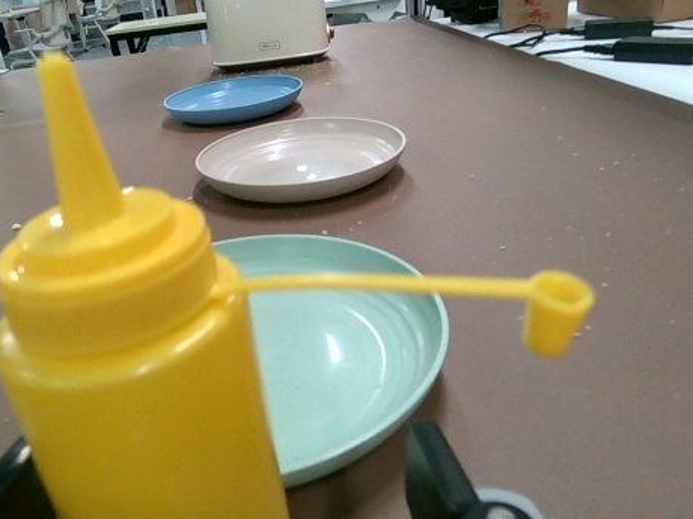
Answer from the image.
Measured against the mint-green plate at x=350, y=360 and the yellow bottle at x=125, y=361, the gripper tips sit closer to the yellow bottle.
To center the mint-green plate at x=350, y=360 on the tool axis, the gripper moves 0.046 m right and 0.025 m down.
